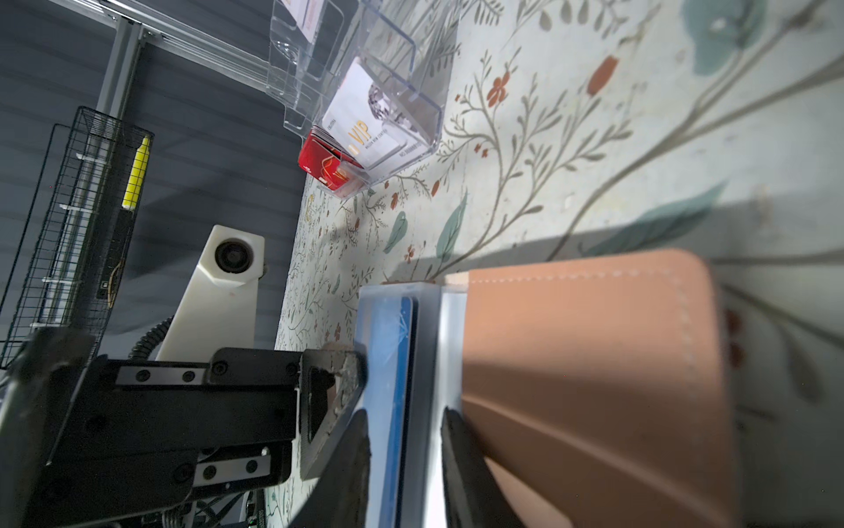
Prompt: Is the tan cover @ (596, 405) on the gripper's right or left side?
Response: right

